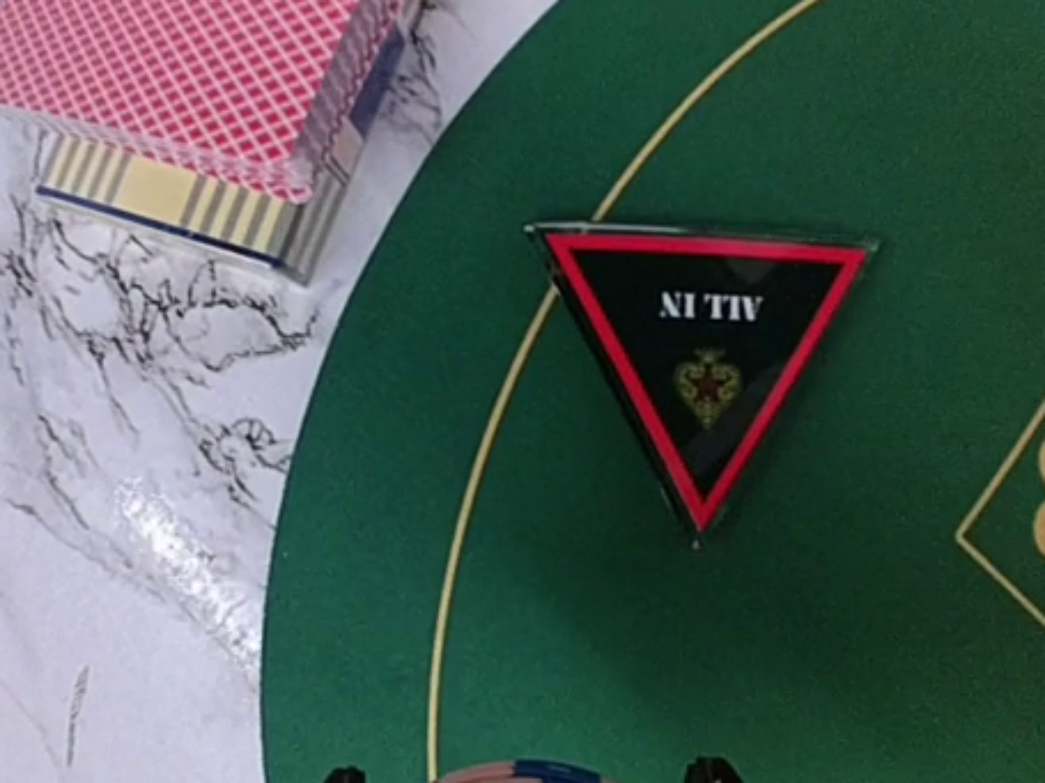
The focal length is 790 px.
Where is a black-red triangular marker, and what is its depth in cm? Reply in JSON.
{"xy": [703, 324], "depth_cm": 14.0}
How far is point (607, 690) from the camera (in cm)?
14.8
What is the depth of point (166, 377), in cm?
16.2
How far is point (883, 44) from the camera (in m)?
0.150
